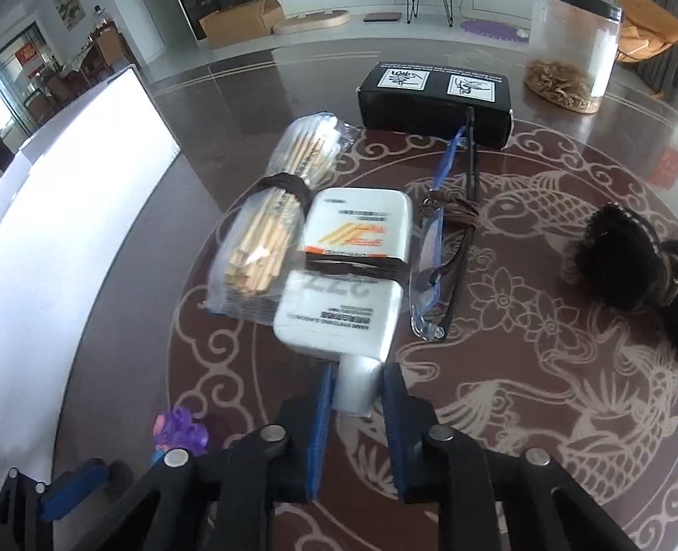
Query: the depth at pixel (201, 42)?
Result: 249.2 centimeters
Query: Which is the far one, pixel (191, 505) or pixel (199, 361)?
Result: Pixel (199, 361)
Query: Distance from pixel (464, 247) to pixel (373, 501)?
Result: 12.3 centimeters
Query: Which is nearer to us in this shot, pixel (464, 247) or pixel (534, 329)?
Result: Pixel (534, 329)
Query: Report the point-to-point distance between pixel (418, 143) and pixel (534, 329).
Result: 13.7 centimeters
